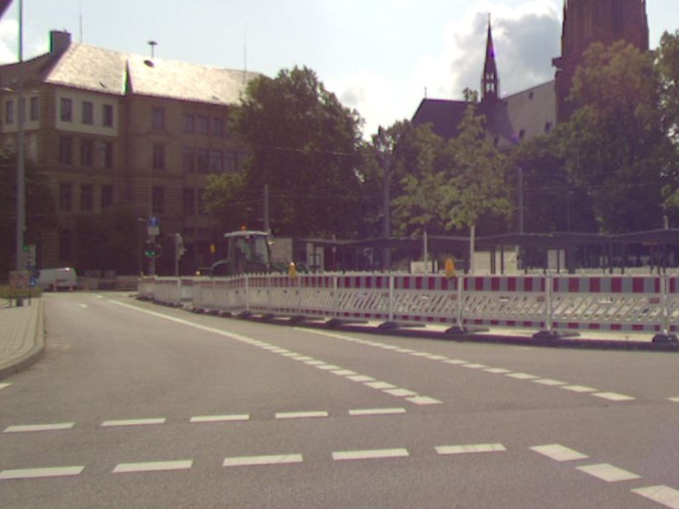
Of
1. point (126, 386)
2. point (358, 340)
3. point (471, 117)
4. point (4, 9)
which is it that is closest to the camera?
point (126, 386)

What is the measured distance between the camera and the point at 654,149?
239ft

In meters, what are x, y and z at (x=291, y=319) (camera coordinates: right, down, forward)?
(-1.09, 1.61, 26.10)

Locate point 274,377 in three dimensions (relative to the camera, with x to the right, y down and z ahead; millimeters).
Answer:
(-691, 1393, 12070)

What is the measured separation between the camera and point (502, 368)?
12659 mm

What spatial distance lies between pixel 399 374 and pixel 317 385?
1.14 m

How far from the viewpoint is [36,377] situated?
498 inches

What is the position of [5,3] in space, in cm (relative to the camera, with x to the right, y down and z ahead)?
(-418, -315, 1368)

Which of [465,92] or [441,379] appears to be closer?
[441,379]

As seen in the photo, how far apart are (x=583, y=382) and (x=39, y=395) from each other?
5637 millimetres

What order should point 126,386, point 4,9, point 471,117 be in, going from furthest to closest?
point 471,117
point 4,9
point 126,386

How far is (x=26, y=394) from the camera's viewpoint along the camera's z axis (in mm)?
11064

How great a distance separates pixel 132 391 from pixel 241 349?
575cm

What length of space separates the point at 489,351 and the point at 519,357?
1.64 meters

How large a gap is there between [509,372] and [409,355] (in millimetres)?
3257

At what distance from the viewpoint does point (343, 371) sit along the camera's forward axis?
41.4ft

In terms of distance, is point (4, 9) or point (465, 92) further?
point (465, 92)

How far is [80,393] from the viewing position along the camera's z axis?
431 inches

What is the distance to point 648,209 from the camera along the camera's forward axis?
7483 centimetres

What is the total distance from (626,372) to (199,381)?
502 cm

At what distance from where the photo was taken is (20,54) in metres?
39.4

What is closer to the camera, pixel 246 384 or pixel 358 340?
pixel 246 384

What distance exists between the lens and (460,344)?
58.3 ft
